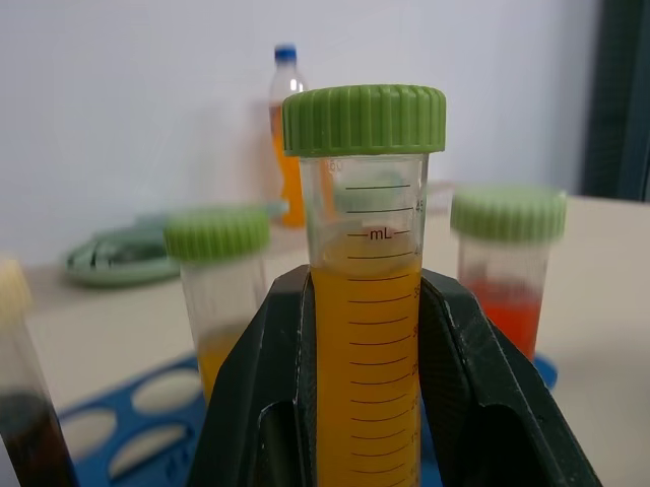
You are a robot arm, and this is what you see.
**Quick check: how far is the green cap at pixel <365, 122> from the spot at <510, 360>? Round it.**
Around 5 cm.

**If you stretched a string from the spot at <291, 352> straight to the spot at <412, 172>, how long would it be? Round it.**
Around 4 cm.

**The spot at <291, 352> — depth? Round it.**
Around 6 cm.

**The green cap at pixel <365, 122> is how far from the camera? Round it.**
Around 7 cm.

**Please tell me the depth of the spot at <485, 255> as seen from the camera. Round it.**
Around 14 cm.

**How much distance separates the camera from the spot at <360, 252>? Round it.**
Around 8 cm.

